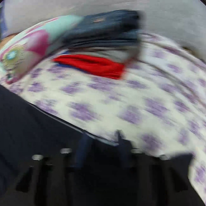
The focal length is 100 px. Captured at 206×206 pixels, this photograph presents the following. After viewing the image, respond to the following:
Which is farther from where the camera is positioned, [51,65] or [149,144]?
[51,65]

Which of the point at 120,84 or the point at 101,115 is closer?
the point at 101,115

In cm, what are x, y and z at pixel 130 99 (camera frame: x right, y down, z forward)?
(6.9, -0.9, 23.8)

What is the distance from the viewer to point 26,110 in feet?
0.617

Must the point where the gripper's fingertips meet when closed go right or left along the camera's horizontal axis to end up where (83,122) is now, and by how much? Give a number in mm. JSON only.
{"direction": "left", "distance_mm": 40}

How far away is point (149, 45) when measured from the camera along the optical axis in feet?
0.972

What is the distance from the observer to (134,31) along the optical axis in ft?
0.659

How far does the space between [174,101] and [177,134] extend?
10.8cm

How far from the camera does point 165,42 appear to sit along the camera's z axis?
27.3cm

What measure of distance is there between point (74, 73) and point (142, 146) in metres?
0.264

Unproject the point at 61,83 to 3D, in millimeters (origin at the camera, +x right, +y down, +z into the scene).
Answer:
(-115, -54, 249)

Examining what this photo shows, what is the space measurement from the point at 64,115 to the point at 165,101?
0.275 meters

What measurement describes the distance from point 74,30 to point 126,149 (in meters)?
0.357

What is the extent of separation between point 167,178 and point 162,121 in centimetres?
19.9

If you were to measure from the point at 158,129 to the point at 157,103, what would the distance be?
0.255 feet

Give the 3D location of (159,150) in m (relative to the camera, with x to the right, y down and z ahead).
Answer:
(0.126, 0.104, 0.170)

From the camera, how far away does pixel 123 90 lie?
25.3 centimetres

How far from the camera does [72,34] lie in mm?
245

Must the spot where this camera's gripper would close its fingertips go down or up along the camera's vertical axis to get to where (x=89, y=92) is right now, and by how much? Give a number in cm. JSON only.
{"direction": "up", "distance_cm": 7.0}

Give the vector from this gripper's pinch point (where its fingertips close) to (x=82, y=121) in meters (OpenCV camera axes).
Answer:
(-0.041, -0.004, 0.067)

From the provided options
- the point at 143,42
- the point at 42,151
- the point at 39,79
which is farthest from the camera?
the point at 143,42

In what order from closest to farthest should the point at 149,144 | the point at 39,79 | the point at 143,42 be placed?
the point at 149,144
the point at 39,79
the point at 143,42

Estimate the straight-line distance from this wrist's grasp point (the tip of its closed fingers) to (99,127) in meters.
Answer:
0.064

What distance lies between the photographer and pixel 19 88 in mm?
219

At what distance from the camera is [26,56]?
221 millimetres

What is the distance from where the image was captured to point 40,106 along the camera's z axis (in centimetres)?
20.3
